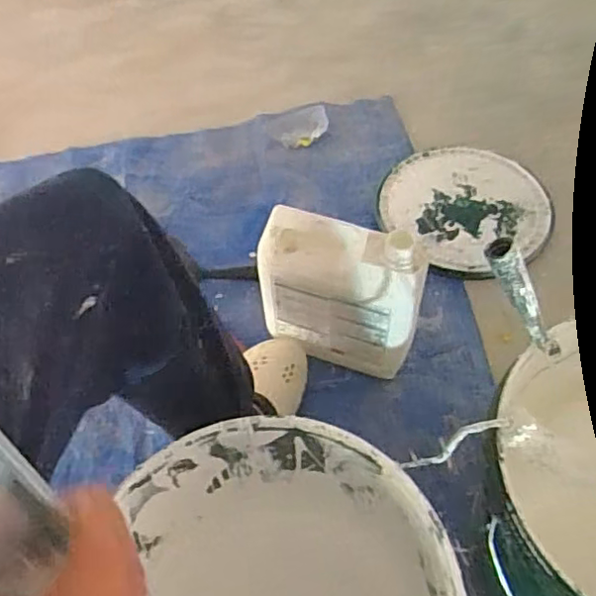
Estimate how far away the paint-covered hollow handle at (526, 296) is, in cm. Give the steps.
Edges: (501, 238), (550, 356)
Physical size ≈ 11.0 cm
Size in pixels = √((550 - 501)² + (356 - 238)²) = 128 px
Focal length ≈ 620 px
Depth = focal length · physical size / size in pixels = 620 · 11.0 / 128 = 53.3 cm
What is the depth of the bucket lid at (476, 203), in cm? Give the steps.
Edges: (378, 211), (554, 211)
Physical size ≈ 31.2 cm
Size in pixels = 554 - 378 = 176 px
Depth = focal length · physical size / size in pixels = 620 · 31.2 / 176 = 109.9 cm
